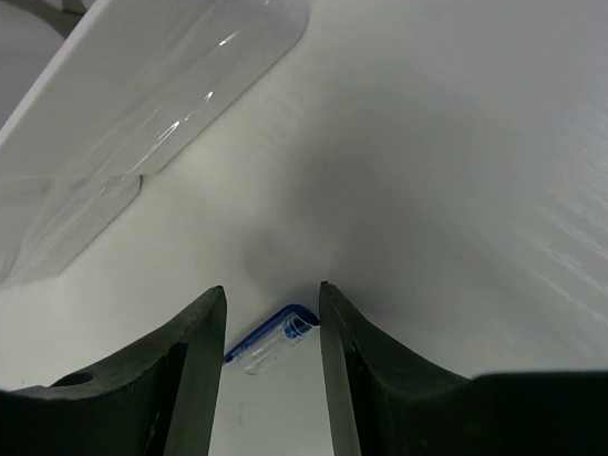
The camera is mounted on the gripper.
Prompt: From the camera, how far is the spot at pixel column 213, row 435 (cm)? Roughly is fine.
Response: 18cm

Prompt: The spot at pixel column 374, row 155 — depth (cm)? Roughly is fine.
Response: 13cm

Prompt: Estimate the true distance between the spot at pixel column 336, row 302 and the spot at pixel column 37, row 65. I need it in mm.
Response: 121mm

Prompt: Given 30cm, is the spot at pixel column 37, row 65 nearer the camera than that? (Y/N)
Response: Y

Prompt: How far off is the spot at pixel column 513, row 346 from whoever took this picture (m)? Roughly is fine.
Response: 0.12m

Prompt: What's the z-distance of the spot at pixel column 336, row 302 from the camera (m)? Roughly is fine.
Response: 0.12m

